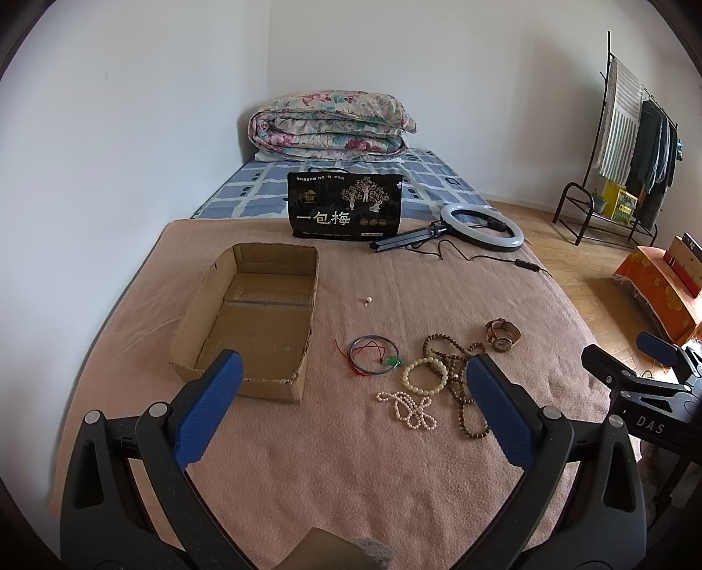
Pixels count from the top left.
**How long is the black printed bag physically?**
Around 9.4 inches

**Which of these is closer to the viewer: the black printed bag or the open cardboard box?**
The open cardboard box

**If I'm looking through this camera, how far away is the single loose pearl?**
Around 17.7 inches

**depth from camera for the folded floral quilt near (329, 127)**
Around 41.5 inches

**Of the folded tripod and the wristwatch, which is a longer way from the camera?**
The folded tripod

